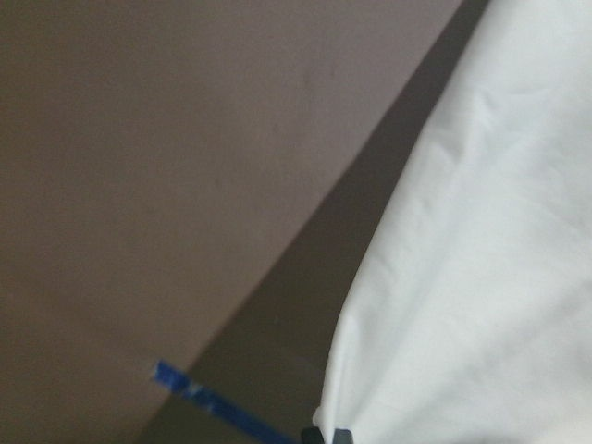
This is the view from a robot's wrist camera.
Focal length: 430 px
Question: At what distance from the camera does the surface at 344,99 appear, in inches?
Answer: 8.2

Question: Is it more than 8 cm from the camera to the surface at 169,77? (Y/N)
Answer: Y

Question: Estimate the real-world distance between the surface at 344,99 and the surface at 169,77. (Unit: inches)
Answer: 3.3

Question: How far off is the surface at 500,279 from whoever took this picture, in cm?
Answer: 20.5

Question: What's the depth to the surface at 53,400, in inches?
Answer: 7.7

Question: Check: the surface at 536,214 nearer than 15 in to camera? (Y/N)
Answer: Y

